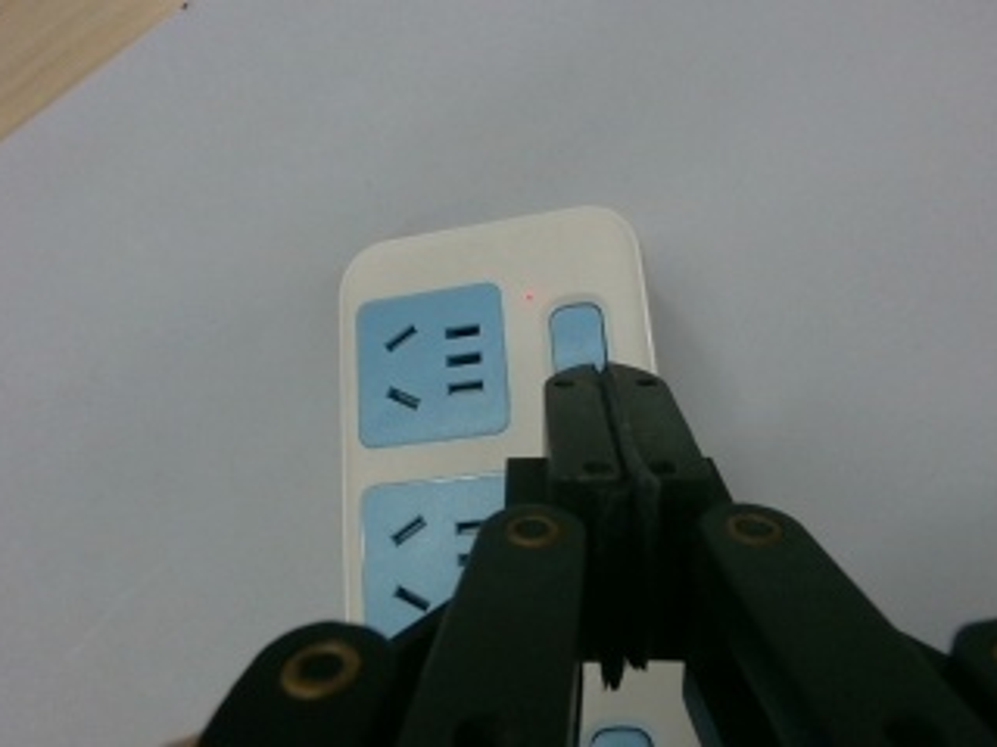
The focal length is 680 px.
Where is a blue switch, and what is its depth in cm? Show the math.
Position in the image: (571, 331)
Endpoints: (553, 337), (602, 333)
Apparent size = sqrt((602 - 553)^2 + (337 - 333)^2) = 49 px
Physical size: about 1.1 cm
Depth = focal length * physical size / apparent size = 680 * 1.1 / 49 = 15.3 cm
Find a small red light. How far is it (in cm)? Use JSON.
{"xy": [531, 294], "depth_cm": 14.8}
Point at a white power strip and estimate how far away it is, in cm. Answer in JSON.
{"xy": [431, 452], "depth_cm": 14.4}
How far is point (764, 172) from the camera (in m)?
0.176
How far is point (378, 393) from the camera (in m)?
0.149
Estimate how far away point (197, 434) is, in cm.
19.0
